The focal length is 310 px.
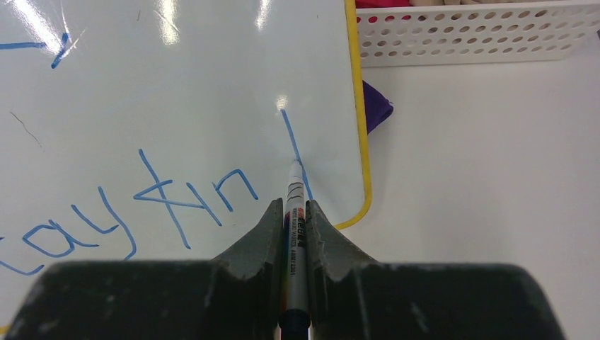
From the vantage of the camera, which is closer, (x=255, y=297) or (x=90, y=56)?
(x=255, y=297)

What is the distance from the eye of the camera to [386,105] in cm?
29.6

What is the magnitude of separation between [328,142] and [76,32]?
151mm

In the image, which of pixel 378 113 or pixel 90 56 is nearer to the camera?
pixel 90 56

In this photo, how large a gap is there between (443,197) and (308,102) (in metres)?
0.172

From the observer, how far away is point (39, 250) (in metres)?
0.205

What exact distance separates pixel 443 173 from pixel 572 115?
0.154 m

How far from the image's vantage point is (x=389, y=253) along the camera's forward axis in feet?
0.875

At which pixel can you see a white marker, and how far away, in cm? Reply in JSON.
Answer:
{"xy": [295, 193], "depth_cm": 15.0}

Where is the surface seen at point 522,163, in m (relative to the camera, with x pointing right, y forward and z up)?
(0.216, 0.293, 0.007)

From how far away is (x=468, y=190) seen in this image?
0.935 ft

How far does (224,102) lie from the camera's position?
0.592 ft

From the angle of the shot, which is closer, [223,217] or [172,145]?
[172,145]

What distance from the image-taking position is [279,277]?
0.093 metres

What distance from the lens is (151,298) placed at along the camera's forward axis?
0.032 m

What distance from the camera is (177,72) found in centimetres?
16.7

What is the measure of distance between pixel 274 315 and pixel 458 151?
28.2 centimetres

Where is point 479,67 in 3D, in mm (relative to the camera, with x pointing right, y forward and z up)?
(200, 335, 114)
